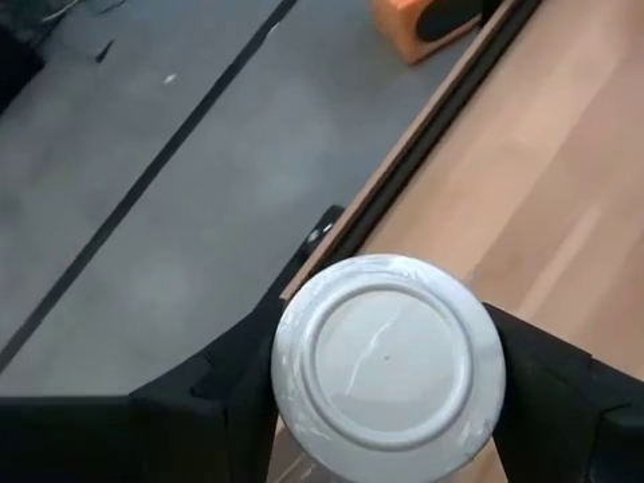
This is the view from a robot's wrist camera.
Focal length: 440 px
Question: closer to camera: the spot at pixel (392, 105) or the white-capped jar located at (388, 365)?
Answer: It's the white-capped jar located at (388, 365).

Question: Of the spot at pixel (97, 383) and the spot at pixel (514, 368), which lies nearer to the camera?
Answer: The closer one is the spot at pixel (514, 368).

Question: Which is closer: the spot at pixel (557, 411), the spot at pixel (362, 152)?
Answer: The spot at pixel (557, 411) is closer to the camera.

Question: Estimate how far from the lens the spot at pixel (456, 420) is.
Answer: 7.6 cm.

Question: Under 100 cm from the camera, the spot at pixel (7, 47)? (yes/no)
Answer: No.

Question: How far off is the white-capped jar located at (388, 365) from the spot at pixel (97, 383)?
Answer: Approximately 167.1 cm.

